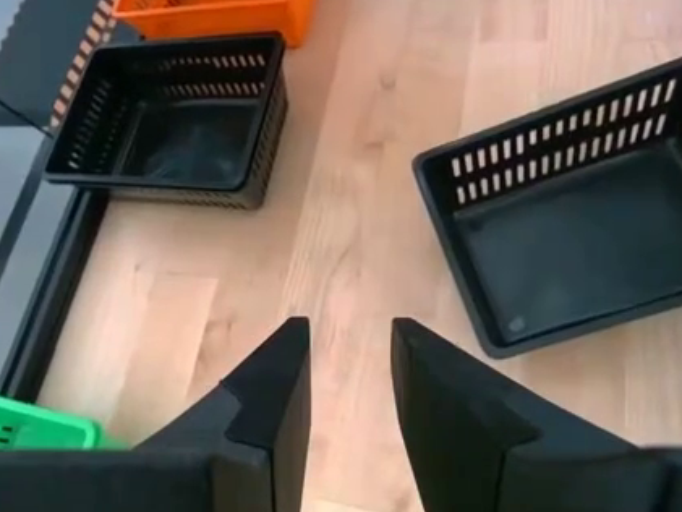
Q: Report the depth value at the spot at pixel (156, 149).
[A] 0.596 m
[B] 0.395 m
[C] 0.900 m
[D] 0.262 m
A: B
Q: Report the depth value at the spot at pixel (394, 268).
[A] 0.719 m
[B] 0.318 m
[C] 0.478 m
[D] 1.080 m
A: B
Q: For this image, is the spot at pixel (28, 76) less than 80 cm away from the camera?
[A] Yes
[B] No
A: B
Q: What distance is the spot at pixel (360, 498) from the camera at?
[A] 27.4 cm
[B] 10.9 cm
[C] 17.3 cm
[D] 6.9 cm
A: A
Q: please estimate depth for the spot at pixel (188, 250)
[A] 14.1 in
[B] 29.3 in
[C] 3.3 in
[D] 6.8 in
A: A
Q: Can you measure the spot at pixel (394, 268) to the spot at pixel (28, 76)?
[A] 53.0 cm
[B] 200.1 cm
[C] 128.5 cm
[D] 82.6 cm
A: B
